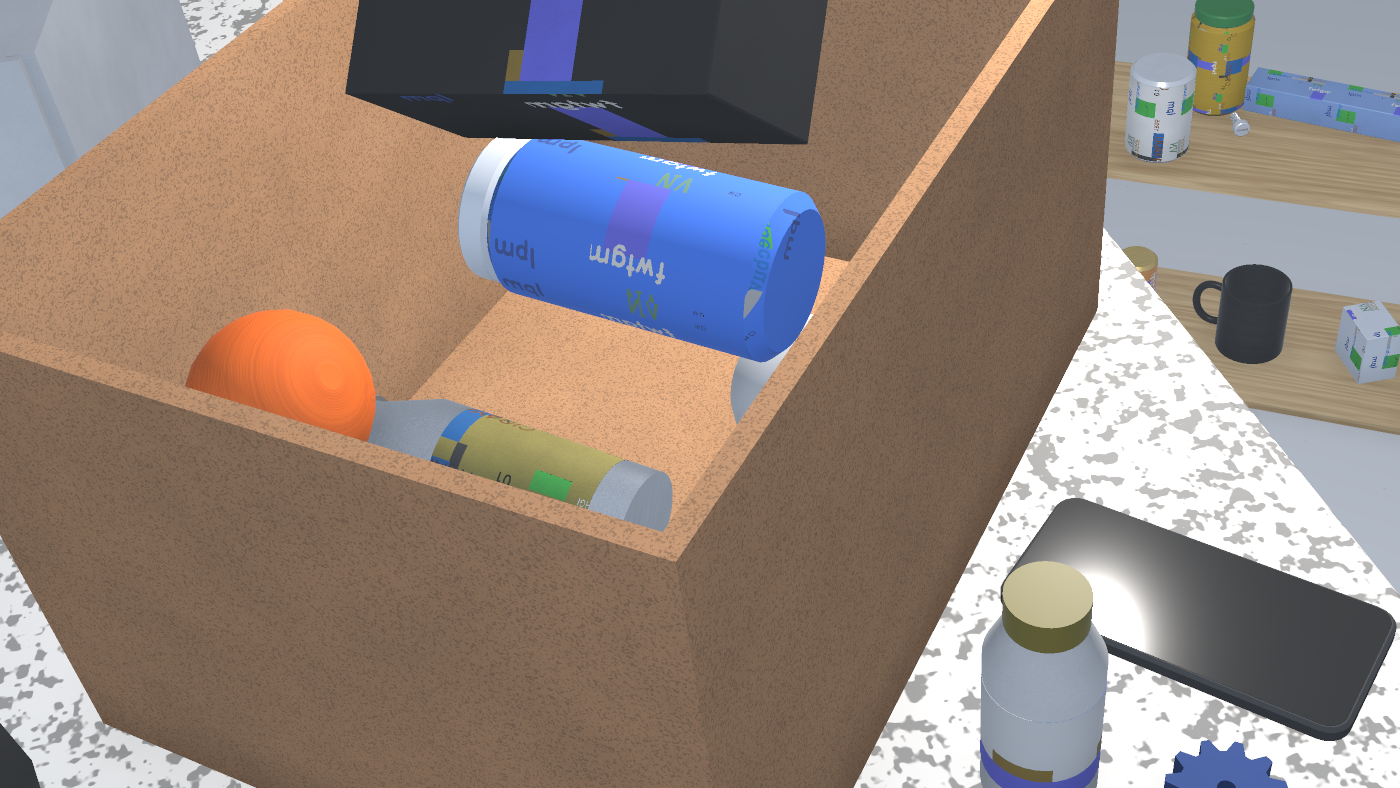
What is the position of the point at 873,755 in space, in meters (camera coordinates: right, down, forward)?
(0.067, 0.140, 0.642)

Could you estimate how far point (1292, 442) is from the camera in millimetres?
2063

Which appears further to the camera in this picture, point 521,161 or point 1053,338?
point 1053,338

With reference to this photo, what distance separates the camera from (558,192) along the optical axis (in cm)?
69.7

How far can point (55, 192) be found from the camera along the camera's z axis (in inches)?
23.41

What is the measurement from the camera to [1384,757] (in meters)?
0.618

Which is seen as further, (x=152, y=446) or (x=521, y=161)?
(x=521, y=161)

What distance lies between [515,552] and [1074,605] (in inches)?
7.93

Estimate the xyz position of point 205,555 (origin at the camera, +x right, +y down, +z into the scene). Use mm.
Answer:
(-164, 54, 551)

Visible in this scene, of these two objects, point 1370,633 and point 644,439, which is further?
point 644,439

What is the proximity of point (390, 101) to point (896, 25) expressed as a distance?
239 millimetres

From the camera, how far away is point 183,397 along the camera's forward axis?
0.500m

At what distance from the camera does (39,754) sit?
685 mm

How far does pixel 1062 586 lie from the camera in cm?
56.2

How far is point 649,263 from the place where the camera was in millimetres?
678

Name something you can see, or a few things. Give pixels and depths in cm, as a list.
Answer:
- bottle (1043, 683): 56.3 cm

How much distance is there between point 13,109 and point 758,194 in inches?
11.77

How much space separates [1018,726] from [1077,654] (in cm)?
3.6
